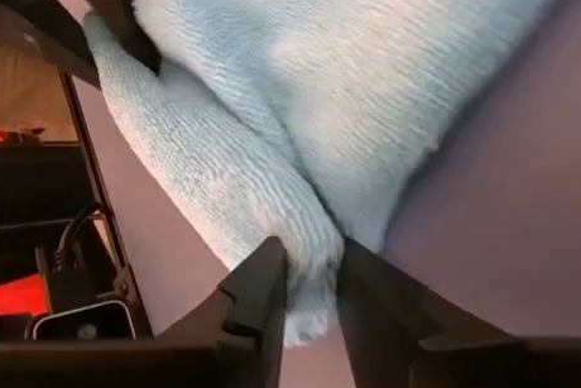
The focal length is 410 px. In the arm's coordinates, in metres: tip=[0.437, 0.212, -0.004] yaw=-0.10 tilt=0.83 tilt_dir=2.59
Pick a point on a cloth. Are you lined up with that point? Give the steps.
Cloth: at (332, 51)
Where the gripper would land, going straight down: (307, 254)
Gap right in the image ≈ 0.004 m
Gap up in the image ≈ 0.055 m
Image right, in the arm's axes = (cos(yaw), sin(yaw)) = (cos(-0.10), sin(-0.10)) = (0.995, -0.100)
Image up, in the arm's axes = (-sin(yaw), cos(yaw)) = (0.100, 0.995)
Move = gap right * image right + gap up * image up = 0.004 * (0.995, -0.100) + 0.055 * (0.100, 0.995) = (0.009, 0.054) m
Goal = tip + move = (0.437, 0.212) + (0.009, 0.054) = (0.446, 0.266) m
Length of the move = sqrt(0.009^2 + 0.054^2) = 0.055 m
Lined up (within 0.02 m)? 0.055 >= 0.02, so no
